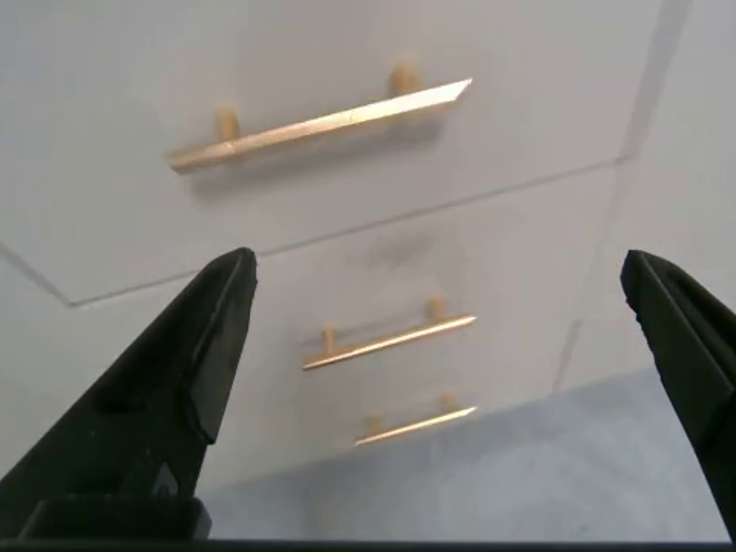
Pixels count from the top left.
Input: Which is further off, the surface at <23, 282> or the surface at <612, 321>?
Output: surface at <612, 321>
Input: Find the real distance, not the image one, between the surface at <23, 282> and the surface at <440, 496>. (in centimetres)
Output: 67.0
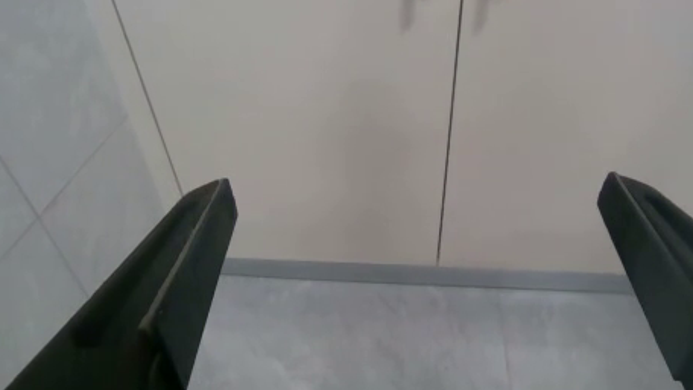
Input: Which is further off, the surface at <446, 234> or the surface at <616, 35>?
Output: surface at <446, 234>
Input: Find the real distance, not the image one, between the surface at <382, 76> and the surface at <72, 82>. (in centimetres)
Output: 36.6
